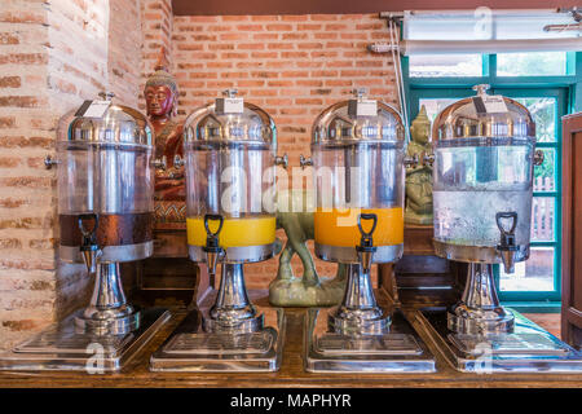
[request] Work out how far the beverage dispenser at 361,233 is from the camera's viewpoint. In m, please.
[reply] 1.243m
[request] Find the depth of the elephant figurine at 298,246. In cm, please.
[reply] 149.5cm
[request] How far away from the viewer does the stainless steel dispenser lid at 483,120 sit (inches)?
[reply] 49.6in
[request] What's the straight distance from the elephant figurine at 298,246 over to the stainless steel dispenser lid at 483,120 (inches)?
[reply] 20.7in
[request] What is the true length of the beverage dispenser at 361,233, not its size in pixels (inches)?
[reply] 23.5in
